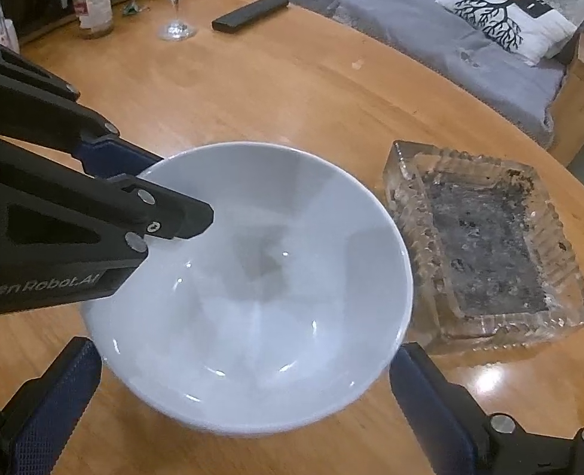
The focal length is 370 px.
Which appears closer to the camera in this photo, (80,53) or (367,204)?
(367,204)

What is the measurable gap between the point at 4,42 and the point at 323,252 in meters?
0.340

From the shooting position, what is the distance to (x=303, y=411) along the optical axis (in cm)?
11.1

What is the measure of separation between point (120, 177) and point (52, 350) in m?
0.139

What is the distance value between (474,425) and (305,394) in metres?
0.066

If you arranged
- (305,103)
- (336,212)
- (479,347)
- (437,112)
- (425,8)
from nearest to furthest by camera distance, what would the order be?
(336,212) < (479,347) < (305,103) < (437,112) < (425,8)

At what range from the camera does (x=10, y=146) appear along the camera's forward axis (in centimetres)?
7.0

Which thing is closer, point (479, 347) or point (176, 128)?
point (479, 347)

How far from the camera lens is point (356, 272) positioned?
0.498ft

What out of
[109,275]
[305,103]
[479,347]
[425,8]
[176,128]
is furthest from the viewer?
[425,8]

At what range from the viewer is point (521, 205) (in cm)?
27.8

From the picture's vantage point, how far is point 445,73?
75.4 cm

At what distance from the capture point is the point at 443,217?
10.60 inches

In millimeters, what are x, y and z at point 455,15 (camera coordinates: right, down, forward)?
(546, -696, 939)

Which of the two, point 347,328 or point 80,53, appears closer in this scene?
point 347,328

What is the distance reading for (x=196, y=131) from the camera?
0.974 ft

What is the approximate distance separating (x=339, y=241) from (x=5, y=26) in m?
0.355

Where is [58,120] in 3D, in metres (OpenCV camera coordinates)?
(-0.087, -0.045, 0.114)

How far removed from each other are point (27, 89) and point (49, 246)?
0.078m

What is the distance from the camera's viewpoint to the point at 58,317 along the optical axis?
0.190m

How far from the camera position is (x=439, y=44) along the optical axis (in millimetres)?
791

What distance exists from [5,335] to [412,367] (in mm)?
229

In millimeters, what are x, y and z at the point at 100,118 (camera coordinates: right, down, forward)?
(-75, -48, 127)
